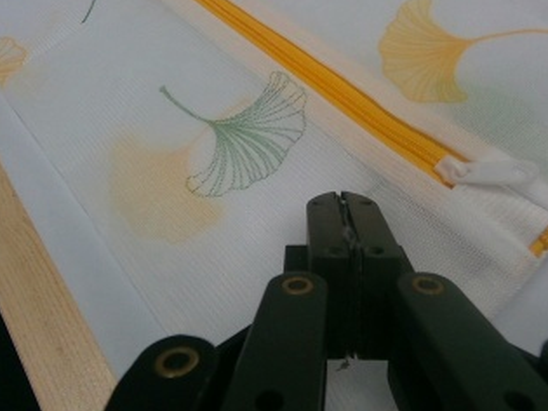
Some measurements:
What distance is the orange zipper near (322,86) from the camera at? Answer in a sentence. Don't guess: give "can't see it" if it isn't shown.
From the lens, the orange zipper near (322,86) is about 13.5cm away.
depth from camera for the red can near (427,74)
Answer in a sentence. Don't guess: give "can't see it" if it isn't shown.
can't see it
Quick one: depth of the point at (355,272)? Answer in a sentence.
In this image, the depth of the point at (355,272) is roughly 7.4cm.
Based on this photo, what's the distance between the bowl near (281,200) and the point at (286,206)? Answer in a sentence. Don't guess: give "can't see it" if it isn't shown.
can't see it
